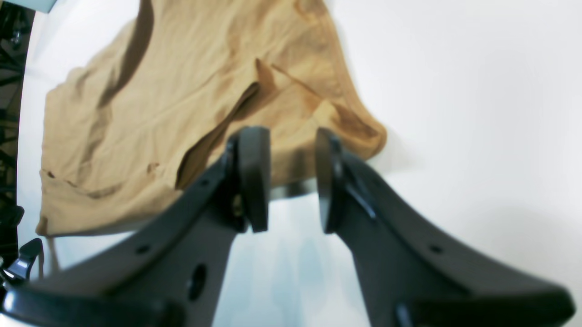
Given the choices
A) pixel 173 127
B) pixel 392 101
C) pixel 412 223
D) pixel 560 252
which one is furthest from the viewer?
pixel 173 127

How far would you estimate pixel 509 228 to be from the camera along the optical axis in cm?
13.3

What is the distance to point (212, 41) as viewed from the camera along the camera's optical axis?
263 mm

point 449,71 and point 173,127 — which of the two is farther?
point 173,127

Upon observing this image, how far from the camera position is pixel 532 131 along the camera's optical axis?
0.132 metres

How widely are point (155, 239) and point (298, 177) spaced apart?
5.36 inches

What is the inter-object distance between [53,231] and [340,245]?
49.0cm

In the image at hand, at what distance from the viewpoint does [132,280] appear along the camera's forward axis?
48 millimetres

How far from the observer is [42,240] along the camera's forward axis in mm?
429

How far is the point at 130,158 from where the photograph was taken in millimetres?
324

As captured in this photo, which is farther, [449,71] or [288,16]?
[288,16]

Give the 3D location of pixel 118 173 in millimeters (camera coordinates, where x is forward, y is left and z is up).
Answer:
(335, 233, -13)

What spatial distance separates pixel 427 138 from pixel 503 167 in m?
0.041

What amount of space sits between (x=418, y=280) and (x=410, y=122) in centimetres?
13.0

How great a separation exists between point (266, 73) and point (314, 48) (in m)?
0.047

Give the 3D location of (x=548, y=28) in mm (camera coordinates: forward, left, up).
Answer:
(133, -140, 74)

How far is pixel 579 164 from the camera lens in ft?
0.399

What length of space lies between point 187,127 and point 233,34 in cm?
10.8

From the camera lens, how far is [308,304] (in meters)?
0.182

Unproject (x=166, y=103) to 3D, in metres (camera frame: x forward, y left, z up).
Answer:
(0.295, 0.148, 0.072)

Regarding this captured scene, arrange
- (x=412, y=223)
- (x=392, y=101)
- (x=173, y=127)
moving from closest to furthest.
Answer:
1. (x=412, y=223)
2. (x=392, y=101)
3. (x=173, y=127)

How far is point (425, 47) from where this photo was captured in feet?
0.535

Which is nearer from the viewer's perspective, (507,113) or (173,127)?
(507,113)
